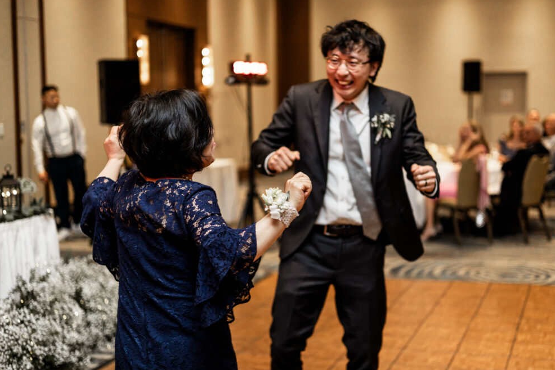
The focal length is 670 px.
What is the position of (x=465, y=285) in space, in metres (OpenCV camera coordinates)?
(1.46, 0.78, 5.20)

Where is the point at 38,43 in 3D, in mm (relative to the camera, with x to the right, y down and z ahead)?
(-1709, -1017, 4789)

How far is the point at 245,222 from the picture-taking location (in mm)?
6955

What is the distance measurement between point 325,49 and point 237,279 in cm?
126

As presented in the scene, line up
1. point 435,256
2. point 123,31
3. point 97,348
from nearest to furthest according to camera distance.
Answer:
1. point 97,348
2. point 435,256
3. point 123,31

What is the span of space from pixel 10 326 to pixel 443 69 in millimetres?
11081

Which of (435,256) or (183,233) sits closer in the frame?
(183,233)

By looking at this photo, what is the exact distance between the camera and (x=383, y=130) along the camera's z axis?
2.50 m

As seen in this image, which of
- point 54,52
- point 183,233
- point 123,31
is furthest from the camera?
point 123,31

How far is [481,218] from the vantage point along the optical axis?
7196mm

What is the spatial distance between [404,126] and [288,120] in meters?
0.46

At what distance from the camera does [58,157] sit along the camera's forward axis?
23.1 ft

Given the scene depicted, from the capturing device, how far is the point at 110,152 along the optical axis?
1849 millimetres

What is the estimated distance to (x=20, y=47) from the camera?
4.22 m

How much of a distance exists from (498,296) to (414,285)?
649 millimetres

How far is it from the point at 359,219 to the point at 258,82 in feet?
15.0

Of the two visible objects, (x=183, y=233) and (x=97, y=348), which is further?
(x=97, y=348)

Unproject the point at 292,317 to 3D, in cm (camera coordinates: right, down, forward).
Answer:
(6, 50, 253)

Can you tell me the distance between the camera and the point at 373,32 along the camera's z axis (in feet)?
8.16

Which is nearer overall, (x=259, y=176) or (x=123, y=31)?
(x=123, y=31)

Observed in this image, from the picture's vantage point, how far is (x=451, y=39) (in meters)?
12.8

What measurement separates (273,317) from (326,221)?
0.44 metres

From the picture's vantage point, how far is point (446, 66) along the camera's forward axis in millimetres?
12878
